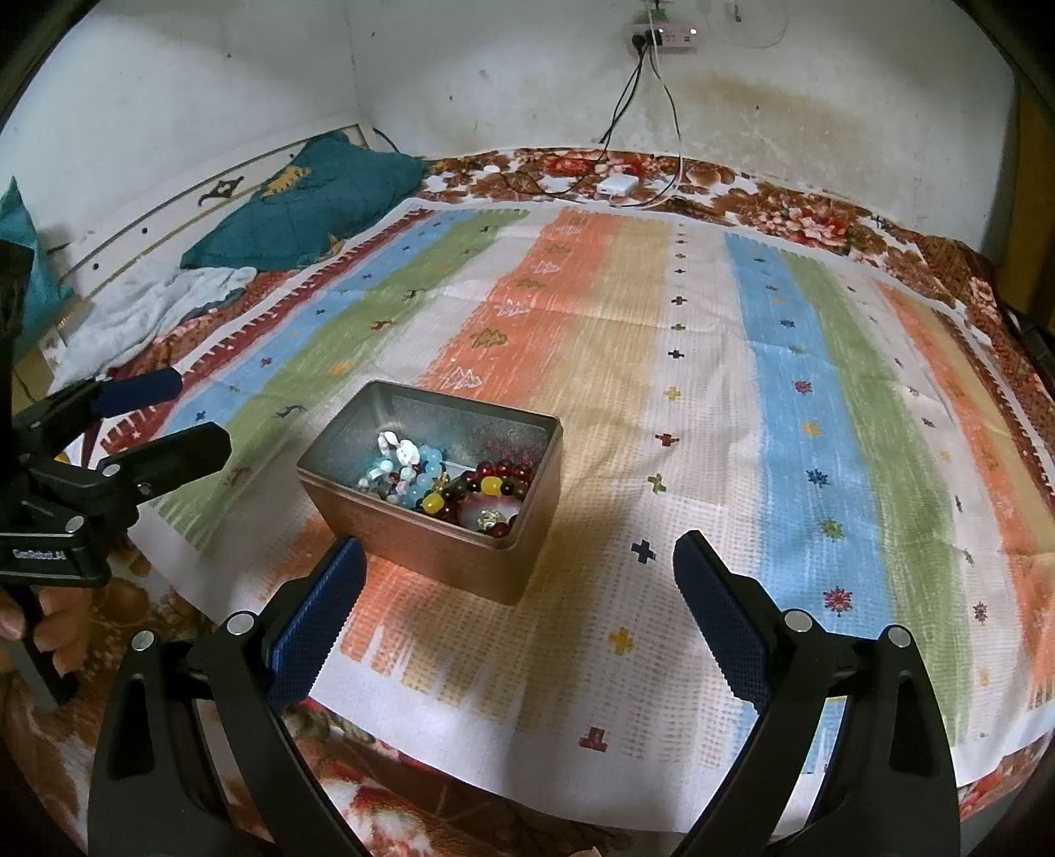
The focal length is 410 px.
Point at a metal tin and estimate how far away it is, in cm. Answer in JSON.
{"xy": [478, 563], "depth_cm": 19.4}
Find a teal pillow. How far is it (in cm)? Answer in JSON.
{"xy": [335, 188], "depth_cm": 73.8}
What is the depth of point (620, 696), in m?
0.167
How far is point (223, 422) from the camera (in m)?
0.346
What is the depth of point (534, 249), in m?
0.586
